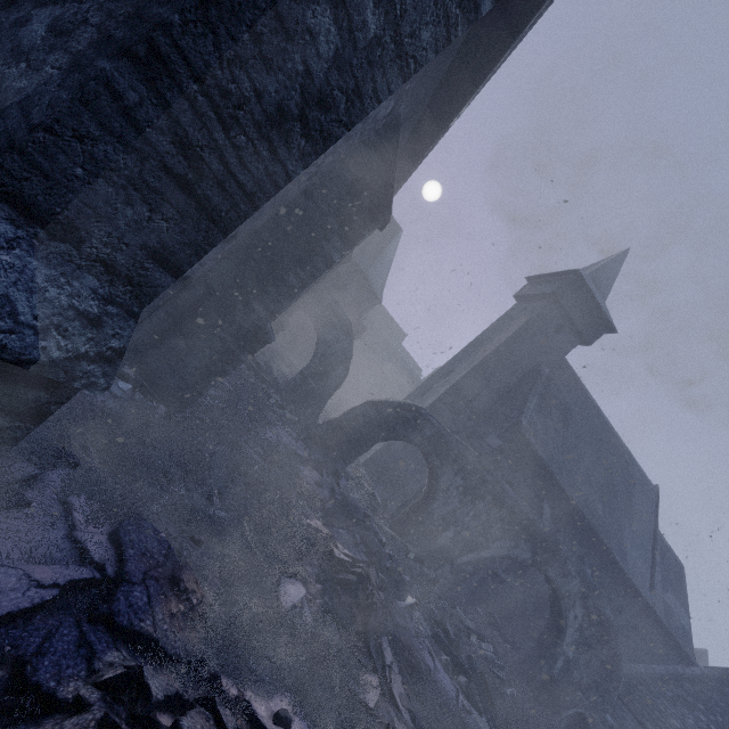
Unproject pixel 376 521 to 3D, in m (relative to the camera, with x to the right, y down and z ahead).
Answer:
(0.42, 5.46, 12.70)

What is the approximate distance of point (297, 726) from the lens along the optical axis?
3.41 metres

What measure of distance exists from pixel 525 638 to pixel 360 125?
22247mm

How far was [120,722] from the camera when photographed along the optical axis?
2014 mm

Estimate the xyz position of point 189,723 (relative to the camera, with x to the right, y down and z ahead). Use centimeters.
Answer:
(-112, 229, 233)

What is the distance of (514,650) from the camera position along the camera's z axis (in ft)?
53.0

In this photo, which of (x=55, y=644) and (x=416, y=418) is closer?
(x=55, y=644)

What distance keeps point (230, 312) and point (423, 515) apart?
10115 millimetres

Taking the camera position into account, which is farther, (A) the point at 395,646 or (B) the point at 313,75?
(A) the point at 395,646

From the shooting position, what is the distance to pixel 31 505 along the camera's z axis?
116 inches

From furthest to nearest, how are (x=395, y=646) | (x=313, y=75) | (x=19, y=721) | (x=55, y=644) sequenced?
1. (x=395, y=646)
2. (x=55, y=644)
3. (x=19, y=721)
4. (x=313, y=75)

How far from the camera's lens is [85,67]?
3.61 ft

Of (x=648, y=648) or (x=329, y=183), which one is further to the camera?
(x=648, y=648)

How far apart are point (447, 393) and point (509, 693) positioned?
11.7 m

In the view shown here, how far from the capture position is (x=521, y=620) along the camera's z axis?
18.5 meters

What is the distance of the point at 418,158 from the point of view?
318 inches

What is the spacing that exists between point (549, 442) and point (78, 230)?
2044cm

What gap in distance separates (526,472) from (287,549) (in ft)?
50.0

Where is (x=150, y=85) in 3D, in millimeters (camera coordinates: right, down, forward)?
(-647, -843, 1104)

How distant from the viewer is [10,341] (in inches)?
43.1

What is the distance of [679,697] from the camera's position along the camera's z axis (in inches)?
674

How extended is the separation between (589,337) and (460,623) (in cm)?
1601

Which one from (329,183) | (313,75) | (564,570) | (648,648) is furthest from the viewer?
(648,648)
